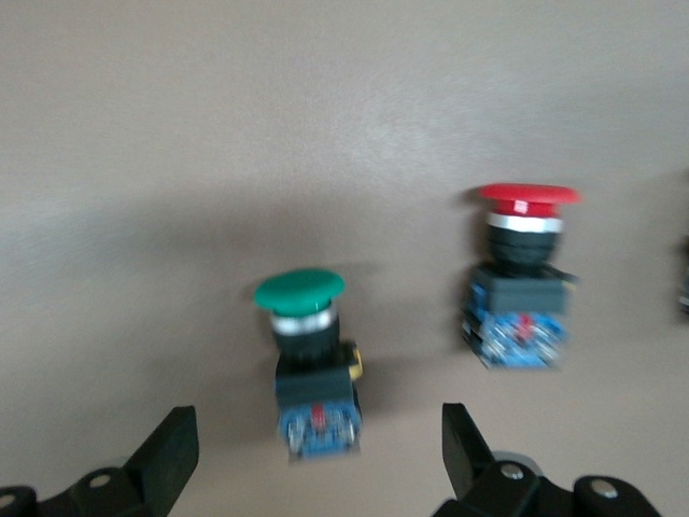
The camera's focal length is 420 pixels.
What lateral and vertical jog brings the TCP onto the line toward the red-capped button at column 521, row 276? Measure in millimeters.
Right 85 mm, up 51 mm.
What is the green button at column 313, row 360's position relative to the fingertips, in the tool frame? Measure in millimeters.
Left 3 mm, up 14 mm, forward 19 mm.
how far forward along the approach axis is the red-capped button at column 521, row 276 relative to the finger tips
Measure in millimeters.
18 mm.
